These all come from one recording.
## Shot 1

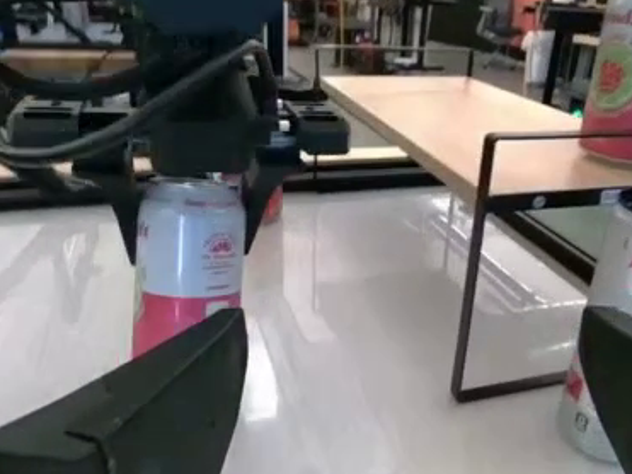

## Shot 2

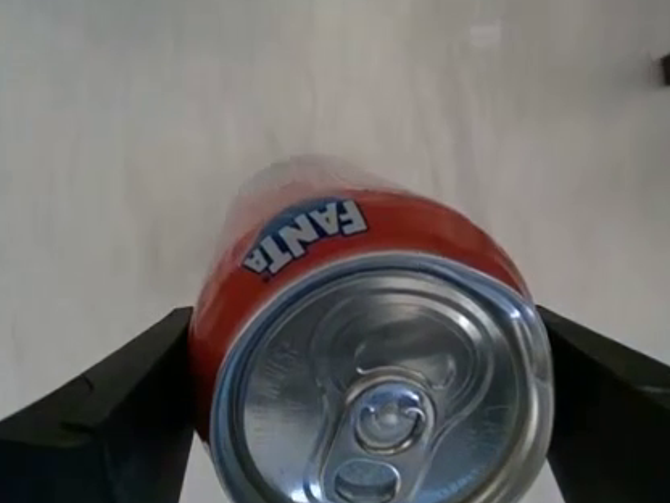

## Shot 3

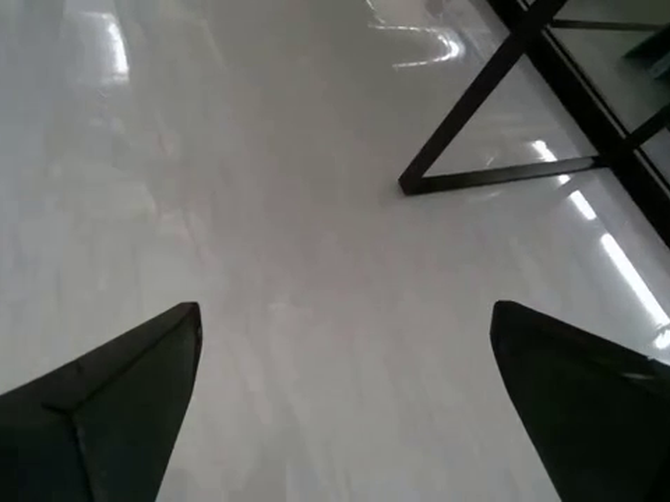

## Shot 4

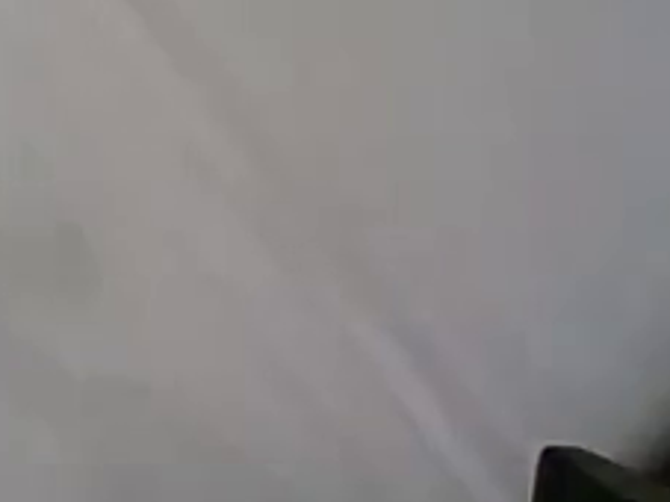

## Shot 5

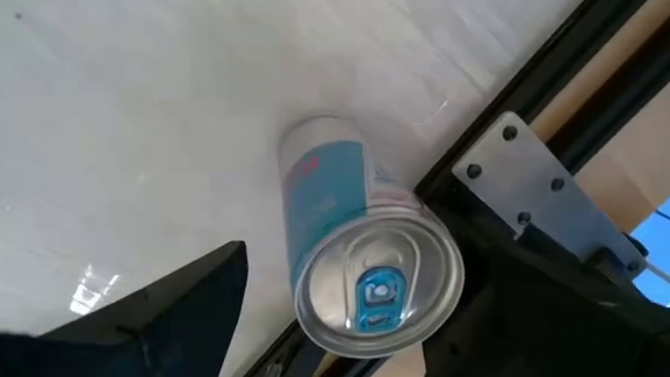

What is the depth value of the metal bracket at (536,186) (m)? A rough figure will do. 0.24
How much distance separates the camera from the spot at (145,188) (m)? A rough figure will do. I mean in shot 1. 0.31
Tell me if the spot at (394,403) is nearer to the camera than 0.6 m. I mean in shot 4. yes
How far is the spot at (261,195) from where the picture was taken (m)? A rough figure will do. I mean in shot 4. 0.29
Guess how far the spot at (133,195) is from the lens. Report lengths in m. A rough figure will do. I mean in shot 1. 0.31
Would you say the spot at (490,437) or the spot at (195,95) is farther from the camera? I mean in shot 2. spot at (195,95)
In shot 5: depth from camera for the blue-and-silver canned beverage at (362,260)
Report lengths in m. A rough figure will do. 0.13
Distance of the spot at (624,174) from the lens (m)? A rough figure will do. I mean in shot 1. 0.34
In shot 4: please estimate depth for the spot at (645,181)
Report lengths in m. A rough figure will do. 0.35
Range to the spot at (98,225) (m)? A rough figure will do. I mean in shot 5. 0.23
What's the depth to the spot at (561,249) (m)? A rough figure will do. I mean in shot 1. 0.56
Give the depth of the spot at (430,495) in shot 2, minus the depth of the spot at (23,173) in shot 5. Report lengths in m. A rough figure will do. -0.13
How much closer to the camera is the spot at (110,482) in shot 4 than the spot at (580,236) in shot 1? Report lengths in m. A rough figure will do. 0.29
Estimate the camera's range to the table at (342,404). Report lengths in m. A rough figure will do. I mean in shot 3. 0.19
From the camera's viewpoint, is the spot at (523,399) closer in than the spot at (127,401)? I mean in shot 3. no
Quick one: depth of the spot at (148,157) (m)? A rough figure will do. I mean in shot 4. 0.28
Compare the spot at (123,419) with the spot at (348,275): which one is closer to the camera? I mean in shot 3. spot at (123,419)
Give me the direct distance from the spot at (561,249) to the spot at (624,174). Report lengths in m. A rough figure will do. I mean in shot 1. 0.23
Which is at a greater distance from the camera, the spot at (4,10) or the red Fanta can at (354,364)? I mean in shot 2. spot at (4,10)
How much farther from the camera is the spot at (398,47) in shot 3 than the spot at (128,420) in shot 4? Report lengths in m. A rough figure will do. 0.06
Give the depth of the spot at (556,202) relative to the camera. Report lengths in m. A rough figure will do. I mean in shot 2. 0.20
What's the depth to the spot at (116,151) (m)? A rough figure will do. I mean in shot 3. 0.21
